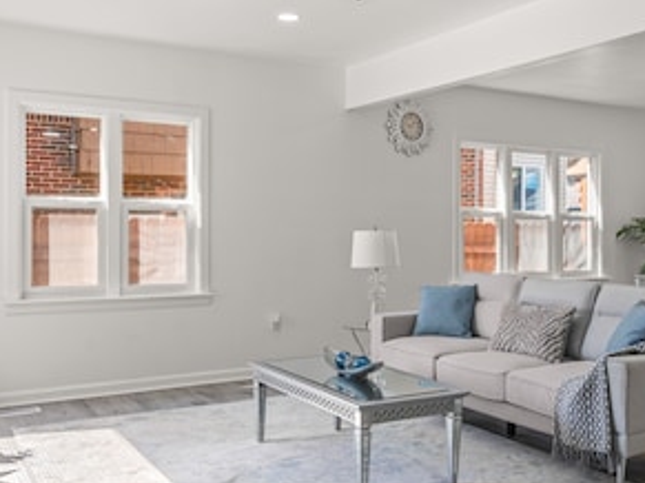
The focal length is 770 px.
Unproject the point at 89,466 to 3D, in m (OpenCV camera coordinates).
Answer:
(-1.21, 1.18, 3.96)

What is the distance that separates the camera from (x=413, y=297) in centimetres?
734

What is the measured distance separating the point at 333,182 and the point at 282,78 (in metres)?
0.99

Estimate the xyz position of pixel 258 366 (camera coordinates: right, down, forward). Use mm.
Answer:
(-370, 729, 4411)

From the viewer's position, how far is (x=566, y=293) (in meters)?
4.82

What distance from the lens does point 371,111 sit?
708 cm

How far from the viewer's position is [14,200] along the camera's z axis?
553cm

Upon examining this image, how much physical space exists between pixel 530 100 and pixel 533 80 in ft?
2.58

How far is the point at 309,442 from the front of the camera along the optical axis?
435 cm

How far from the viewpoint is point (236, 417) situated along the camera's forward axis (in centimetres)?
496

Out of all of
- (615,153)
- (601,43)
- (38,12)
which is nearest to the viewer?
(601,43)

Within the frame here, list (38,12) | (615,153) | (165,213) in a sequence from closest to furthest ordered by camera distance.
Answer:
1. (38,12)
2. (165,213)
3. (615,153)

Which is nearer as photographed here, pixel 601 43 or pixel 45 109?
pixel 601 43

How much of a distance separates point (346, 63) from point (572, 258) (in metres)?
3.59

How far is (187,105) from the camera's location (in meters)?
6.19

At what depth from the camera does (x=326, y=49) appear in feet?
20.6

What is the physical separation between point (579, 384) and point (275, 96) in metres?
3.88

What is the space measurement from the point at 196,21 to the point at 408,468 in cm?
338

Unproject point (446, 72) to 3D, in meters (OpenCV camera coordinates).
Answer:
(0.91, -1.22, 5.68)

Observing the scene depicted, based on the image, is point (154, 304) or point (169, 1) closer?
point (169, 1)

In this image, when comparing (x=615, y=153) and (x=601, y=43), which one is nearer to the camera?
(x=601, y=43)

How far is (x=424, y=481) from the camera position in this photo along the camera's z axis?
3.64 metres

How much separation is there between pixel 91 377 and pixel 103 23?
2.57 m
